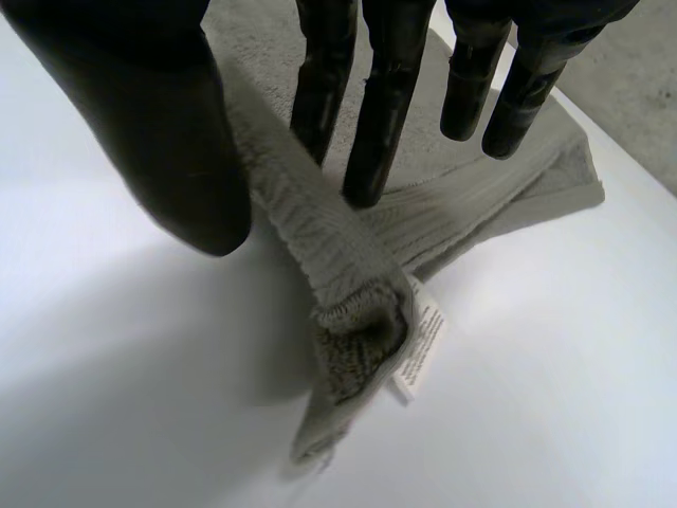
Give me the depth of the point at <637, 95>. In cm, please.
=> 56.3
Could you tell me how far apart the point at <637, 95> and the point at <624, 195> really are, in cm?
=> 16.2
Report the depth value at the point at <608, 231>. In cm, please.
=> 45.8
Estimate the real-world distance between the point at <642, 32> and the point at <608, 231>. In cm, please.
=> 29.6
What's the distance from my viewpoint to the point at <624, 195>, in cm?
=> 51.0
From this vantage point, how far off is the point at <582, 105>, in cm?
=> 61.1
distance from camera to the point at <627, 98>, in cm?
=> 57.1
